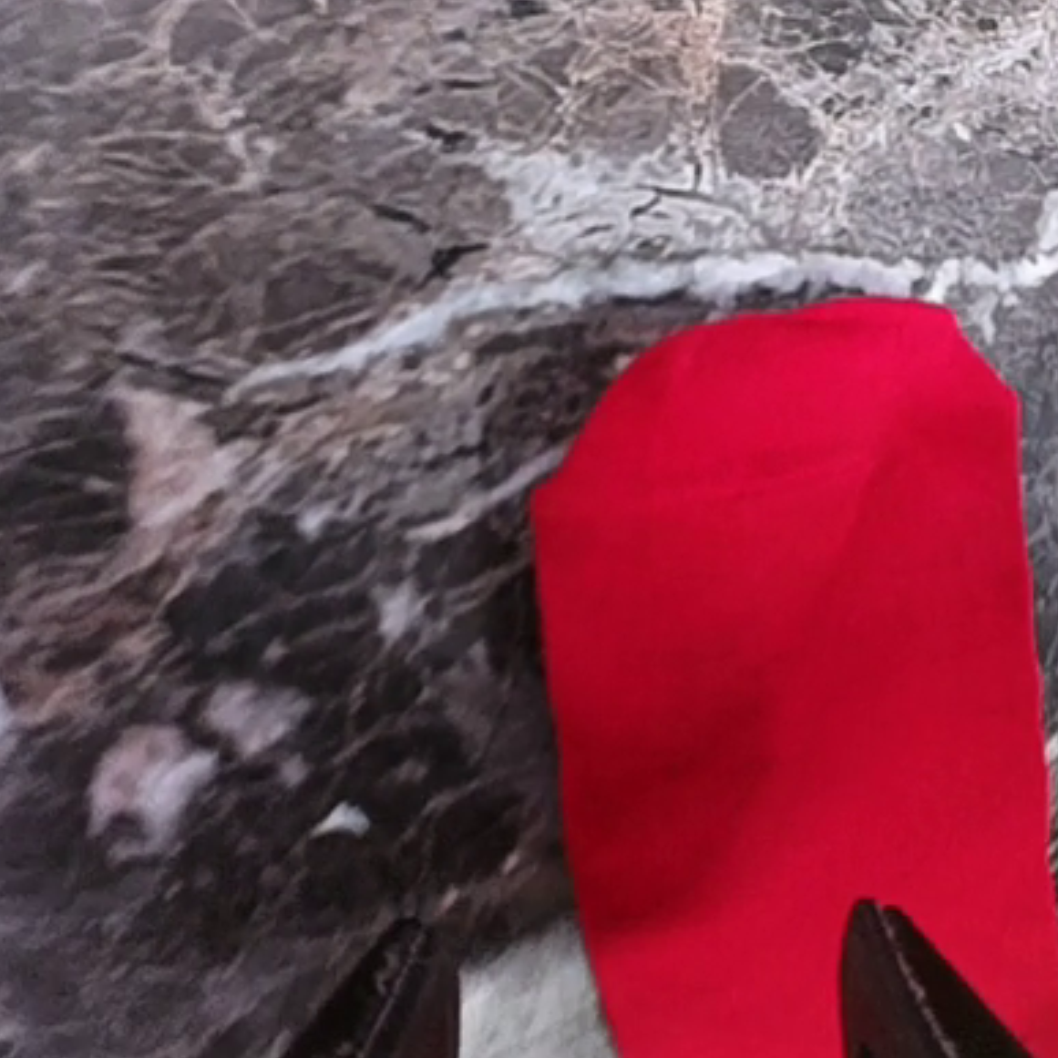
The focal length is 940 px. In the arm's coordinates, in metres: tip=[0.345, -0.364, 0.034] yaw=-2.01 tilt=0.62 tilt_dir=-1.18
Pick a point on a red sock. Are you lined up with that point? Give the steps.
Red sock: at (780, 545)
Spot straight below the gripper: (576, 883)
Offset right in the image ≈ 0.024 m
Offset up in the image ≈ 0.042 m
Image right, in the arm's axes = (cos(yaw), sin(yaw)) = (cos(-2.01), sin(-2.01)) = (-0.425, -0.905)
Image up, in the arm's axes = (-sin(yaw), cos(yaw)) = (0.905, -0.425)
Move = offset right × image right + offset up × image up = 0.024 × (-0.425, -0.905) + 0.042 × (0.905, -0.425) = (0.028, -0.040) m
Goal = tip + move = (0.345, -0.364) + (0.028, -0.040) = (0.373, -0.404) m
Length of the move = √(0.028² + (-0.040)²) = 0.049 m
Lined up (within 0.02 m)? 0.049 ≥ 0.02, so no
